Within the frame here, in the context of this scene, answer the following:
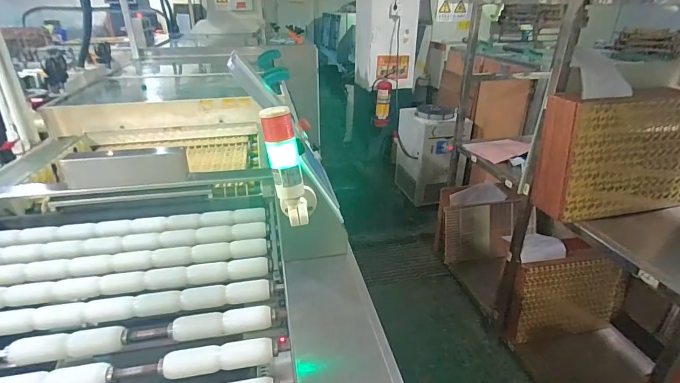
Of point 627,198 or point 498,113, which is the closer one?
point 627,198

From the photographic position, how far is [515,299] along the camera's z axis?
1.60 m

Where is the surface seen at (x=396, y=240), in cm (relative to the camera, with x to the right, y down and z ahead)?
(36.4, 31.8, 246.2)

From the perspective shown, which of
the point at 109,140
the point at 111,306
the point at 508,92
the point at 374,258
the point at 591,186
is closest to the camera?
the point at 111,306

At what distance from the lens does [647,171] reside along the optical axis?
1.26 m

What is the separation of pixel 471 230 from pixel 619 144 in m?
0.99

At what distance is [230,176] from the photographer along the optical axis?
126.9cm

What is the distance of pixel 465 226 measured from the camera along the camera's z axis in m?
2.11

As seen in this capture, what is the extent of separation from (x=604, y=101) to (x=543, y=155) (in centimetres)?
23.8

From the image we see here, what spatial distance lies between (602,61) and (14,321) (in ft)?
5.53

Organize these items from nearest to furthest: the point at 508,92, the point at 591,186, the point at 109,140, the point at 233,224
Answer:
the point at 233,224 < the point at 591,186 < the point at 109,140 < the point at 508,92

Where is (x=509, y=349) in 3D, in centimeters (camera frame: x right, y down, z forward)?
(73.4, 68.5, 163.8)

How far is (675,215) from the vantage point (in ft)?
4.32

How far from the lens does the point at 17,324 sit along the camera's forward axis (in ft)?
2.32

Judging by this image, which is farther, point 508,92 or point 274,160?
point 508,92

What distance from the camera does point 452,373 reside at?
1.57 meters

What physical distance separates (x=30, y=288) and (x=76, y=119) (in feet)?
2.95

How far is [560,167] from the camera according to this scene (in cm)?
124.4

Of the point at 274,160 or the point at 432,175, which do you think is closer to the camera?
the point at 274,160

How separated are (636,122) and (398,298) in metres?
1.38

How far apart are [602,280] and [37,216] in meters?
2.05

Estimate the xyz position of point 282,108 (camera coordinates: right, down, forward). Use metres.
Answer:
(-0.091, -0.133, 0.607)

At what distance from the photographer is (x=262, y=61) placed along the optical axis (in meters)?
2.24
